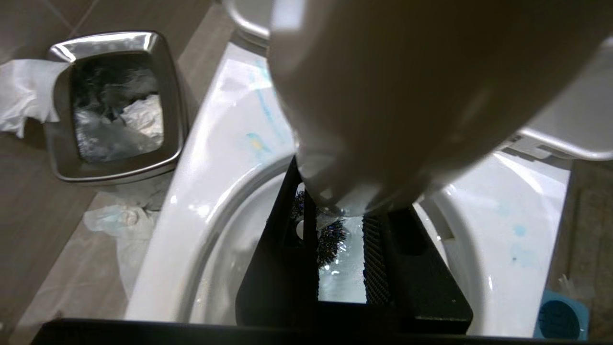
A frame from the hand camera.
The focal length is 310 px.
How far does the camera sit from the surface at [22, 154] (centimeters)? Somewhere near 47.1 cm.
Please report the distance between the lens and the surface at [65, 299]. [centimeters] The surface at [65, 299] sits about 61.9 cm away.
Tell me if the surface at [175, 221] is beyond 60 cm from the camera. No
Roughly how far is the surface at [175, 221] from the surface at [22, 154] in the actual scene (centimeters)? Around 37.9 cm.
